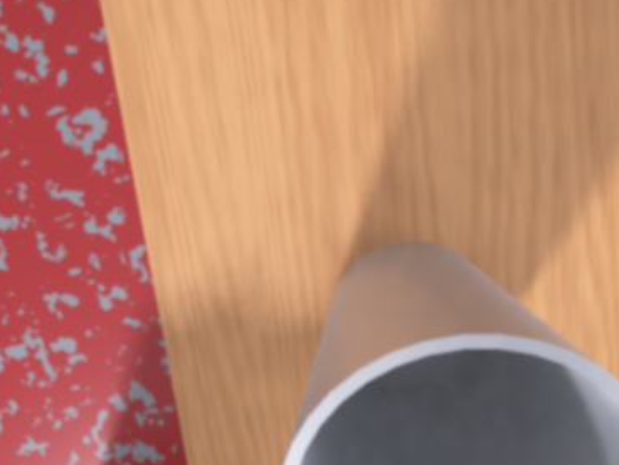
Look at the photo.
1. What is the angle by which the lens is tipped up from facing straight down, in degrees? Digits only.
15
